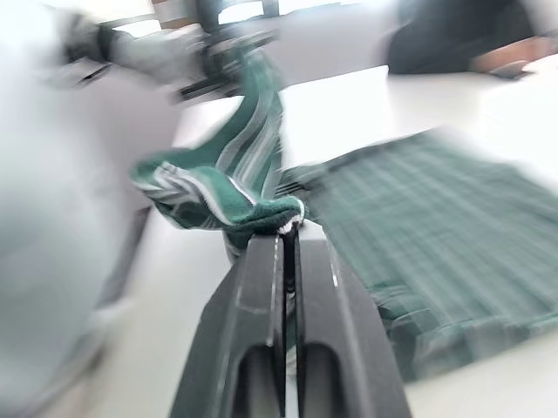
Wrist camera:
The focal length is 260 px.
The additional distance from the camera to the spot at pixel (336, 173), beyond the spot at pixel (128, 374), is 0.183 meters.
The z-distance from the camera to the spot at pixel (486, 284) is 0.196 meters.
The distance between the lens and the spot at pixel (132, 361) is 0.195 meters.
From the lens, the spot at pixel (401, 324) is about 0.182 meters away.
